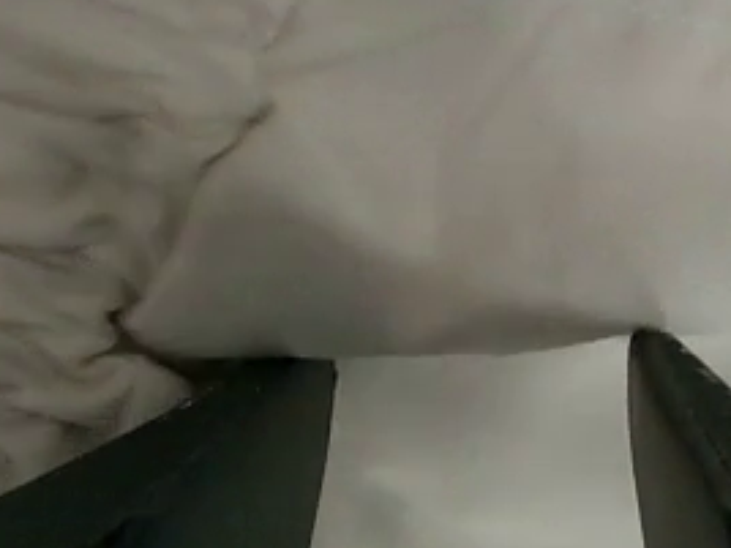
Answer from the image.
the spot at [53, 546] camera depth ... 0.079 m
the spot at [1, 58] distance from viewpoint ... 0.147 m
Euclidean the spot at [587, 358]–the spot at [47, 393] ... 0.084 m
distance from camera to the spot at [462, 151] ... 0.162 m
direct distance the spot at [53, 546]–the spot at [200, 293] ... 0.084 m
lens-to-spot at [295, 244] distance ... 0.158 m
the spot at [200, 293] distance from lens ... 0.161 m
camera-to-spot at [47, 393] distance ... 0.161 m
